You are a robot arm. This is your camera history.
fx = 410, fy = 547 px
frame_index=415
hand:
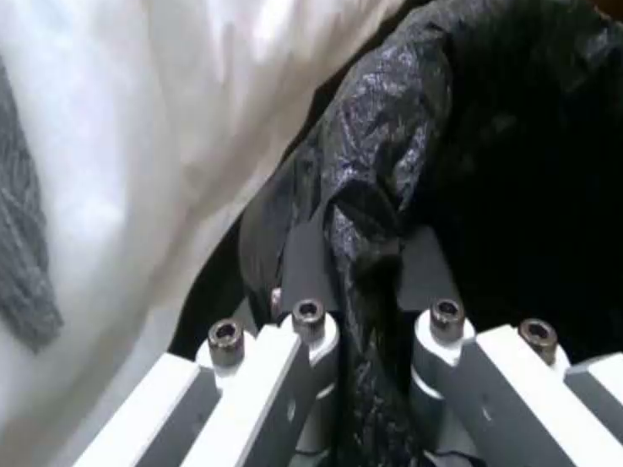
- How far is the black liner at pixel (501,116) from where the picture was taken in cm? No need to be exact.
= 16
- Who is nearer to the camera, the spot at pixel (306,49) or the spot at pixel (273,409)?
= spot at pixel (273,409)
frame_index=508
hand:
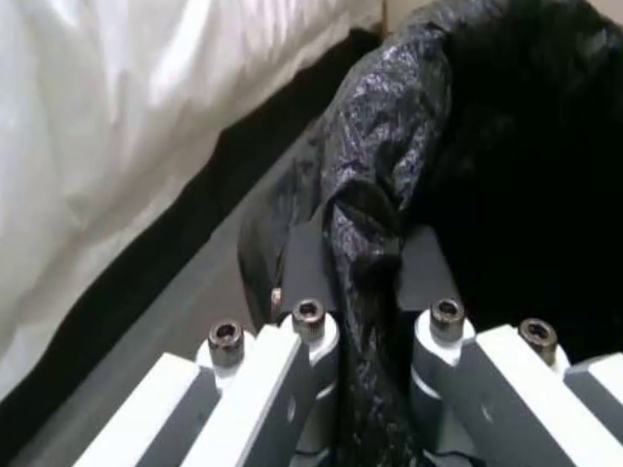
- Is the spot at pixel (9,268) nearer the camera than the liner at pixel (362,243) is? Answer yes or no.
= no
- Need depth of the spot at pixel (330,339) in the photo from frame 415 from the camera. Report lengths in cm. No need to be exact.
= 10
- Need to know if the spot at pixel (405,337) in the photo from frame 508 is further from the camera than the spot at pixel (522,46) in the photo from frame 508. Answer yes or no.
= no
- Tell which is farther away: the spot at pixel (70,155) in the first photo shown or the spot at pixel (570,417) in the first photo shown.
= spot at pixel (70,155) in the first photo shown
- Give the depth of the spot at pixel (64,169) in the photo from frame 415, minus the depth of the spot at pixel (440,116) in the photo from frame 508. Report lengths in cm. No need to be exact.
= 9
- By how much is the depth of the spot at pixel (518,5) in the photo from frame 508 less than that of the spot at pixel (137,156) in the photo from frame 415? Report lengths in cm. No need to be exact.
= 11
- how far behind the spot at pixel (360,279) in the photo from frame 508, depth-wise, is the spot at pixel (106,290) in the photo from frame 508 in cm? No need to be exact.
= 32
